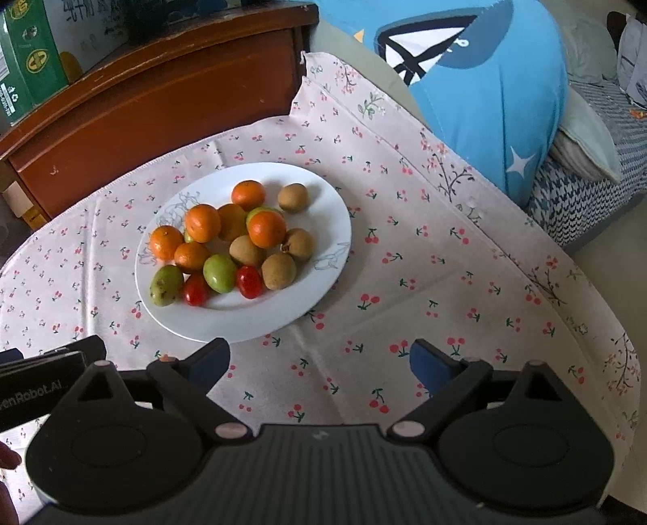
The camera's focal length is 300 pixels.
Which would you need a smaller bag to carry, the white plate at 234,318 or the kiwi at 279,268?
the kiwi

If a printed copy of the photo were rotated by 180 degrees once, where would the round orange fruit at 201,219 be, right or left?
right

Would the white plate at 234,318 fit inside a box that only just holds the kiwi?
no

